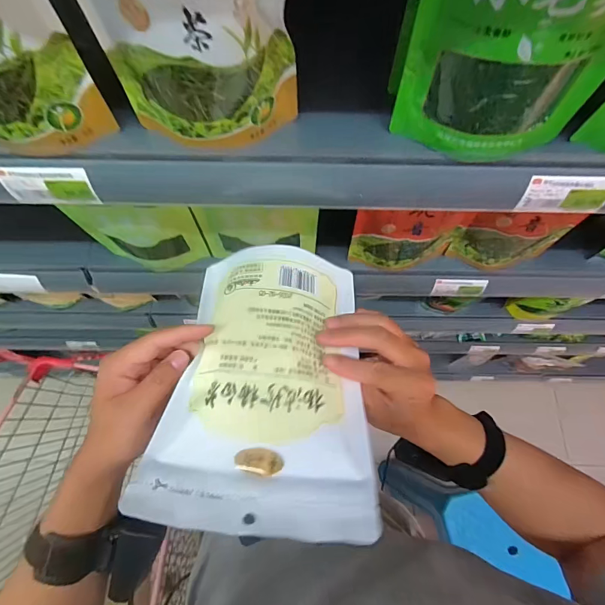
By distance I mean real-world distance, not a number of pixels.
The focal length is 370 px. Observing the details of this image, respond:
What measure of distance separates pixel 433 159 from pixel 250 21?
184mm

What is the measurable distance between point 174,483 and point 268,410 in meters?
0.071

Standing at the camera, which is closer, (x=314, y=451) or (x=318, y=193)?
(x=314, y=451)

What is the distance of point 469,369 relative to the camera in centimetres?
126.3

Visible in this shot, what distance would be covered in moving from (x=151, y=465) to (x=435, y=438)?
0.248 m

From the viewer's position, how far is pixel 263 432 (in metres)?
0.247

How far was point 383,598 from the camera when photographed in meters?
0.263

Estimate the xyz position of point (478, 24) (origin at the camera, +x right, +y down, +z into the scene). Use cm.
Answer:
(11.1, -17.6, 23.6)

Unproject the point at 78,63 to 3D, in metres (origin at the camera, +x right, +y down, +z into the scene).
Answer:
(-0.163, -0.174, 0.273)

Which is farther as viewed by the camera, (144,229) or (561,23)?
(144,229)

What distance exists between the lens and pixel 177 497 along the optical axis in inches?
8.81

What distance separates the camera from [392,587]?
0.894 ft

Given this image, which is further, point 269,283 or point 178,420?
point 269,283

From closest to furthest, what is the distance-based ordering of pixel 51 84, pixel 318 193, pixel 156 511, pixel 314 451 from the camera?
pixel 156 511 → pixel 314 451 → pixel 51 84 → pixel 318 193

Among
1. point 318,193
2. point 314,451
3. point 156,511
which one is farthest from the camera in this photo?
point 318,193

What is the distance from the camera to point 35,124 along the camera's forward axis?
0.292 metres

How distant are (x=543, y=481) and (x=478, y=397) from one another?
4.162 ft

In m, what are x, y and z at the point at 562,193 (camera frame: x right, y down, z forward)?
(0.237, -0.099, 0.340)

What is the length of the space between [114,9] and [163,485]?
294mm

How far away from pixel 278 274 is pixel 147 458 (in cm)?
16.4

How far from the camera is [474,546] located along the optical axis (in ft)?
2.726

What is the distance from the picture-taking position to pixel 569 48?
0.242m

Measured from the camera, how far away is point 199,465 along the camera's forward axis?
0.795 ft
